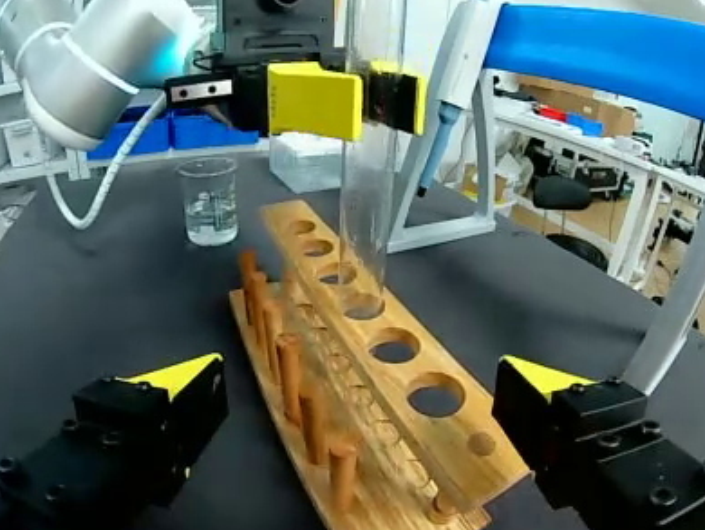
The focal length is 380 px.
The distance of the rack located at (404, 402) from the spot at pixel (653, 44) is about 263 millimetres.
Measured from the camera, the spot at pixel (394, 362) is 266 millimetres away.
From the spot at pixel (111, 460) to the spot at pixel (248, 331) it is 215 millimetres.
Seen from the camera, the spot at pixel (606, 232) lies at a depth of 2497 millimetres.
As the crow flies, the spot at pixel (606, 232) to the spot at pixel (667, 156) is 3257 millimetres.
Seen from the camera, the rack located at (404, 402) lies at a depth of 132 millimetres.
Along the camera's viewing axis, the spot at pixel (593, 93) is 3156 millimetres out.
